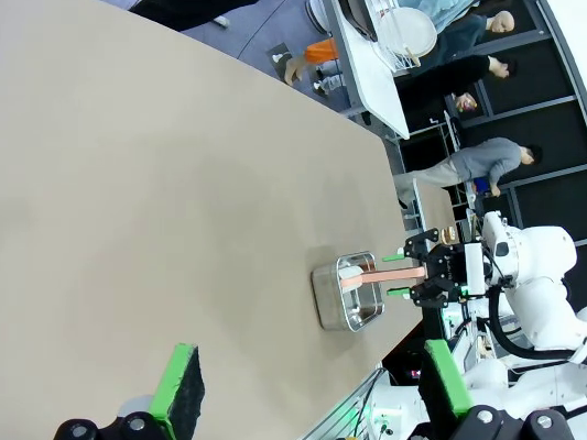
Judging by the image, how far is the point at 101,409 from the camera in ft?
0.966

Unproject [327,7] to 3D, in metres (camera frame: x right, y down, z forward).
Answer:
(0.117, -0.768, 1.299)

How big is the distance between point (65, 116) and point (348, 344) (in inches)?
23.45

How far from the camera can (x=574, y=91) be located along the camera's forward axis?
11.066ft

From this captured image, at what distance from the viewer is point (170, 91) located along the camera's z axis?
1.545 feet

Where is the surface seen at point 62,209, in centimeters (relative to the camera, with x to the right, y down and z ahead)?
(-20.6, -1.2, 31.7)

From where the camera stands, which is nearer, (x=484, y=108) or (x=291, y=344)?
(x=291, y=344)

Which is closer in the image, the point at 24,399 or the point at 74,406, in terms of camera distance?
the point at 24,399

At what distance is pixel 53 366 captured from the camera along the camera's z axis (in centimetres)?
27.1

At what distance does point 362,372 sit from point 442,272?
0.258 metres

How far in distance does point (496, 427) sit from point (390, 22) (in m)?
1.852

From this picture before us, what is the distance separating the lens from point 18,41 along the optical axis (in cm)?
29.4

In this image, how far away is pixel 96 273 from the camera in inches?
13.08

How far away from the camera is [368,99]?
4.242 ft

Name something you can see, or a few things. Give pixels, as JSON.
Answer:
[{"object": "white plate", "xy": [409, 32]}]

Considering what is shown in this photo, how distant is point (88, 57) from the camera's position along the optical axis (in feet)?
1.211

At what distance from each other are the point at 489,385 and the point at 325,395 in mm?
548

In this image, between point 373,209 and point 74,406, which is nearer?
point 74,406
